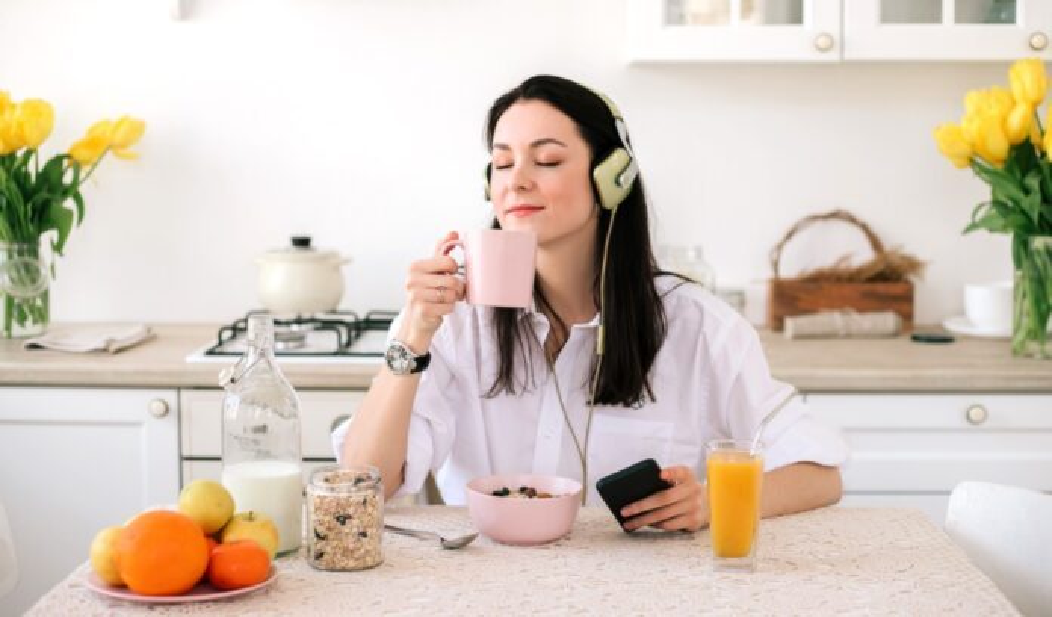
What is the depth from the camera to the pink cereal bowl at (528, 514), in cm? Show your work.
Edges: (466, 505), (581, 505)
Actual size parallel to the image plane ~ 12.7 cm
Size in the image = 581 - 466 = 115 px
Focal length ~ 1310 px
Distance from the camera = focal length * actual size / size in the image = 1310 * 12.7 / 115 = 144.7 cm
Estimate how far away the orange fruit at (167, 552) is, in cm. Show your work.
Edges: (114, 552), (209, 552)
Actual size parallel to the image plane ~ 9.1 cm
Size in the image = 209 - 114 = 95 px
Distance from the camera = focal length * actual size / size in the image = 1310 * 9.1 / 95 = 125.5 cm
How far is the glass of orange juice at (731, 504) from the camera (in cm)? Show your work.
Edges: (734, 440), (734, 568)
Actual size parallel to the image plane ~ 13.5 cm
Size in the image = 568 - 440 = 128 px
Distance from the camera = focal length * actual size / size in the image = 1310 * 13.5 / 128 = 138.2 cm
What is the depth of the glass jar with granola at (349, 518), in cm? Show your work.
Edges: (344, 467), (344, 571)
Actual size parallel to the image plane ~ 10.8 cm
Size in the image = 571 - 467 = 104 px
Distance from the camera = focal length * actual size / size in the image = 1310 * 10.8 / 104 = 136.0 cm
